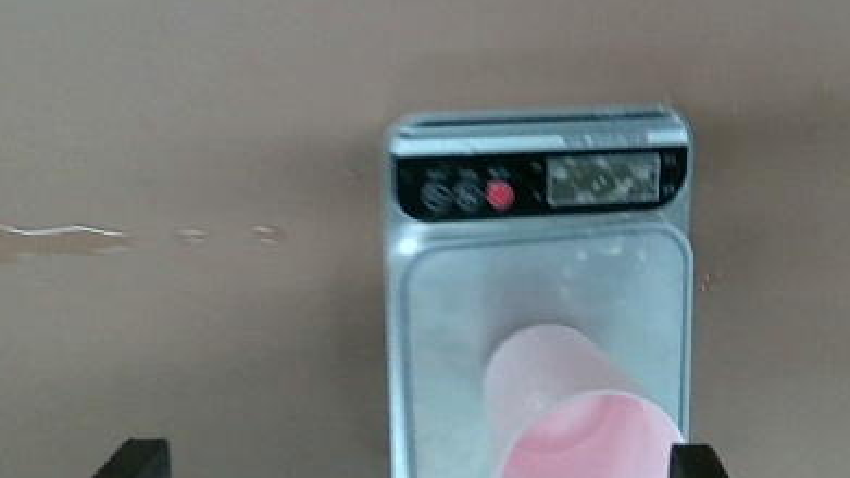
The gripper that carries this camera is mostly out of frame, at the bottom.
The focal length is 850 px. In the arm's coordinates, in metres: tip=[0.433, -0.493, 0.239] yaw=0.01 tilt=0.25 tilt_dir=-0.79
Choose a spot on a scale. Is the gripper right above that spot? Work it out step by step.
Scale: at (548, 216)
Where the gripper would land: (362, 144)
Gap right in the image: about 0.085 m
Gap up in the image: about -0.035 m
Image right, in the arm's axes = (cos(yaw), sin(yaw)) = (cos(0.01), sin(0.01)) = (1.000, 0.010)
Image up, in the arm's axes = (-sin(yaw), cos(yaw)) = (-0.010, 1.000)
Move = gap right * image right + gap up * image up = 0.085 * (1.000, 0.010) + (-0.035) * (-0.010, 1.000) = (0.085, -0.034) m
New position = tip + move = (0.433, -0.493) + (0.085, -0.034) = (0.518, -0.527) m
Length of the move = sqrt(0.085^2 + (-0.034)^2) = 0.092 m
Lined up (within 0.02 m)? 0.092 >= 0.02, so no
